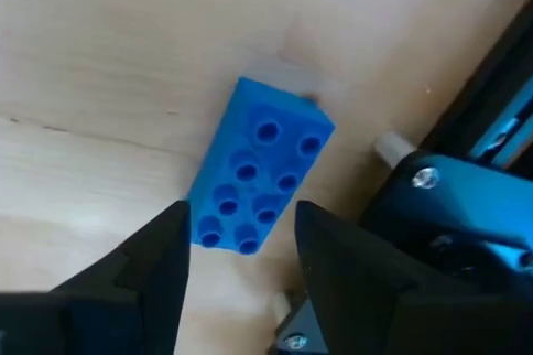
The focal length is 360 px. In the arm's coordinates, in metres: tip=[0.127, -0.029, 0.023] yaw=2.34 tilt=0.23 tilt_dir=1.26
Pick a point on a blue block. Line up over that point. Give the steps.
Blue block: pixel (260, 183)
Spot straight below the gripper: (242, 182)
Offset right in the image ≈ 0.007 m
Offset up in the image ≈ -0.003 m
Image right, in the arm's axes = (cos(yaw), sin(yaw)) = (cos(2.34), sin(2.34)) = (-0.696, 0.718)
Image up, in the arm's axes = (-sin(yaw), cos(yaw)) = (-0.718, -0.696)
Move = offset right * image right + offset up * image up = 0.007 * (-0.696, 0.718) + (-0.003) * (-0.718, -0.696) = (-0.003, 0.007) m
Target = tip + move = (0.127, -0.029) + (-0.003, 0.007) = (0.124, -0.022) m
Distance to move = sqrt((-0.003)^2 + 0.007^2) = 0.008 m
Lined up before the move (within 0.02 m)? 0.008 < 0.02, so yes
